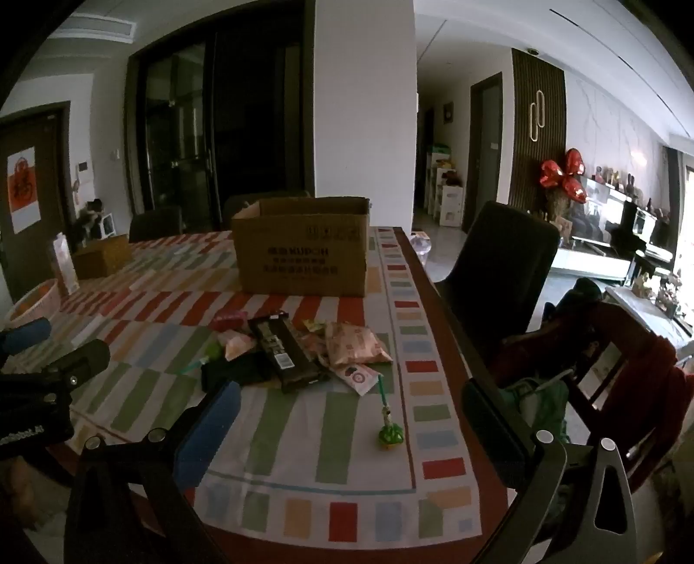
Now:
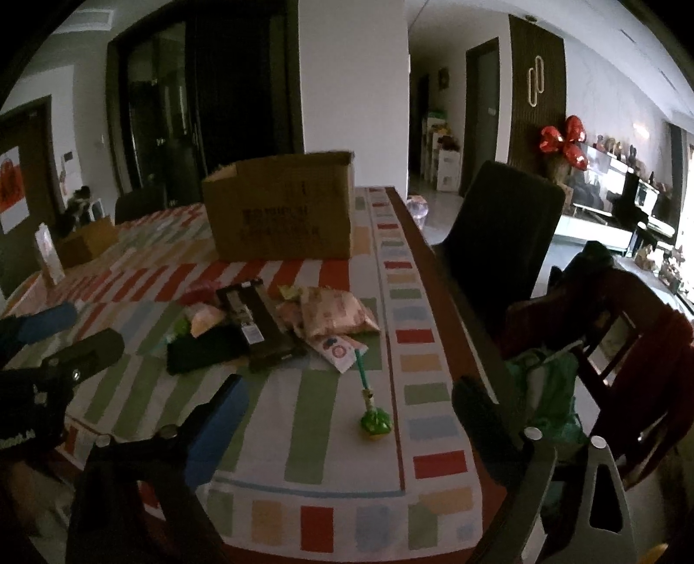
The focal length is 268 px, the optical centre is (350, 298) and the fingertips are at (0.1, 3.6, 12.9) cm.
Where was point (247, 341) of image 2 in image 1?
[279, 367]
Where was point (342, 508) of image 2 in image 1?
[364, 503]
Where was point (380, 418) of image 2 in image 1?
[395, 431]
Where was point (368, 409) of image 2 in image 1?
[386, 423]
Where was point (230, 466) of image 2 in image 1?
[266, 471]
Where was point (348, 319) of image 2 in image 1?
[367, 351]
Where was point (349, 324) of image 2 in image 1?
[368, 355]
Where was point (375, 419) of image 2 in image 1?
[392, 432]
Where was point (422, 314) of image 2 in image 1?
[427, 348]
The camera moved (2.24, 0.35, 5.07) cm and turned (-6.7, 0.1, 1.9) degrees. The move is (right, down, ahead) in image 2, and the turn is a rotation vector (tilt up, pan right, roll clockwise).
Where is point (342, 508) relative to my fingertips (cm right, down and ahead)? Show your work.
Same point in image 1: (364, 503)
Lens distortion: noticeable, but triangulation still works here
Without the rotation = (364, 503) rotated by (6.7, -0.1, -1.9) degrees = (368, 457)
Shift in y = 457 - 508 = -51 px
Pixels from centre = 457 - 298 = 159 px
Depth = (focal length * move down - pixels from centre * move ahead) / shift = (268 * 0.35 - 159 * 5.07) / (-51) = (93.8 - 806.13) / (-51) = -712.33 / (-51) = 14.0 cm
Right of the camera ~ -0.5 cm
Down from the camera ~ 14.1 cm
From the fingertips = (right, down, depth) - fingertips = (-0.5, 14.1, 14.0) - (0.1, 3.6, 12.9) = (-0.6, 10.5, 1.1) cm
Between the fingers? no
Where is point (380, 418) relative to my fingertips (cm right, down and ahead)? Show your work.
Same point in image 1: (395, 431)
Lens distortion: too large to triangulate
Depth ~ 18.8 cm
Right of the camera ~ 2.2 cm
Down from the camera ~ 9.1 cm
From the fingertips = (right, down, depth) - fingertips = (2.2, 9.1, 18.8) - (0.1, 3.6, 12.9) = (2.1, 5.5, 5.9) cm
Between the fingers? no
